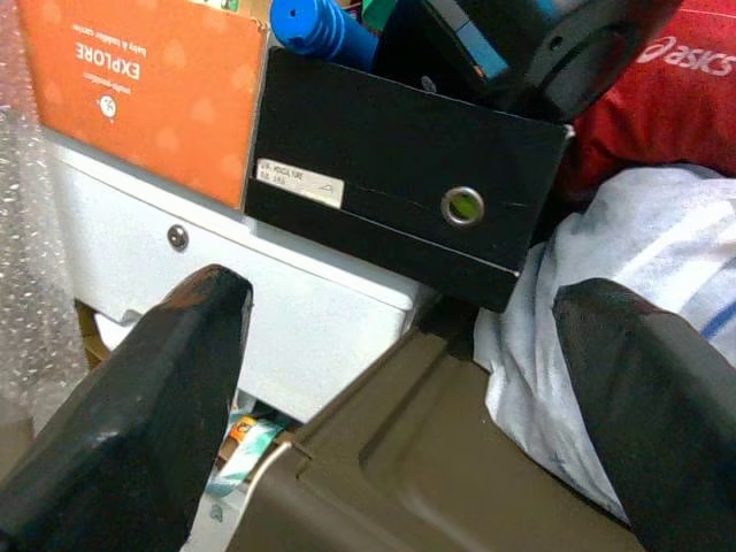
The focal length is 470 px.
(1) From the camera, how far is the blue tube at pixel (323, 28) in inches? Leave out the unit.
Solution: 11.2
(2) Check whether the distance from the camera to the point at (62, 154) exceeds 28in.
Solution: No.
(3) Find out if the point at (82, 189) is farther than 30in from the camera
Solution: No.
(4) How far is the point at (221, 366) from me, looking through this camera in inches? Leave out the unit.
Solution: 3.1
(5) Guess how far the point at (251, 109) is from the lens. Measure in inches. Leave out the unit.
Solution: 13.0
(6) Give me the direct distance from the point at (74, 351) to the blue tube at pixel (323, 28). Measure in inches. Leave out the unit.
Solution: 16.0
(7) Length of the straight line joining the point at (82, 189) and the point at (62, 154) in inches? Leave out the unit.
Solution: 1.3
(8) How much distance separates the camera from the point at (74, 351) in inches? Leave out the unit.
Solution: 18.7
